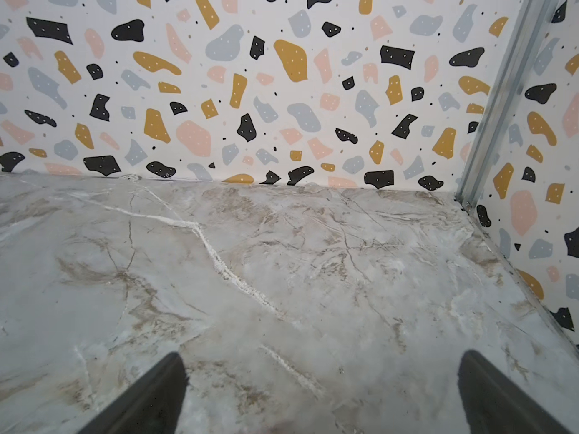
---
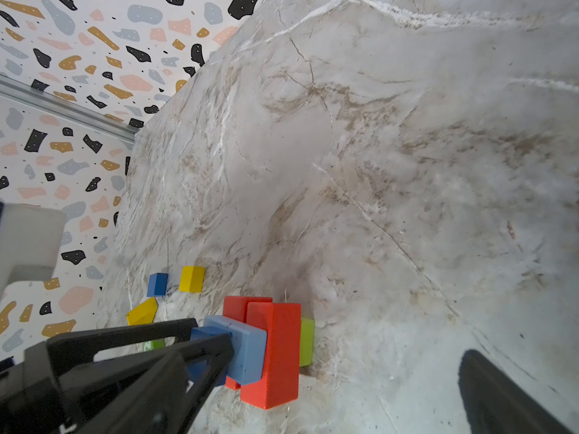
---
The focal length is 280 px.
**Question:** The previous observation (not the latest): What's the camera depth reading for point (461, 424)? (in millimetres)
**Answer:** Point (461, 424) sits about 209mm away.

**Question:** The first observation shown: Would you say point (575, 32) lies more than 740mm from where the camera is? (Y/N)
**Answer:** N.

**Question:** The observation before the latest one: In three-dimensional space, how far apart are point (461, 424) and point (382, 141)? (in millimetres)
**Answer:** That's roughly 385mm.

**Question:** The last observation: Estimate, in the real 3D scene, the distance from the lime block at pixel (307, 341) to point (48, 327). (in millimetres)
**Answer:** Looks like 736mm.

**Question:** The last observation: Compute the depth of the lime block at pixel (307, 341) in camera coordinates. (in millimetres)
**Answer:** Its depth is about 217mm.

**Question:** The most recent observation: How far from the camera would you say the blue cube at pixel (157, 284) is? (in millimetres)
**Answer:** 441mm, roughly.

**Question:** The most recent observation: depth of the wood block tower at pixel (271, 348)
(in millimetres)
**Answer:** Depth: 193mm.

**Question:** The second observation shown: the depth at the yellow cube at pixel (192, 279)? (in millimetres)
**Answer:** The yellow cube at pixel (192, 279) sits about 361mm away.

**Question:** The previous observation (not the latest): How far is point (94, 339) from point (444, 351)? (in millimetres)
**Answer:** It comes to 320mm.

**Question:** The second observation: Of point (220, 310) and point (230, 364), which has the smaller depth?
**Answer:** Looks like point (230, 364).

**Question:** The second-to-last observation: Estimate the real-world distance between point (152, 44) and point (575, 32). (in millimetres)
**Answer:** Around 576mm, point to point.

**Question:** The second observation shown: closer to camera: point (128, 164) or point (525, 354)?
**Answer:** Point (525, 354) is the nearer one.

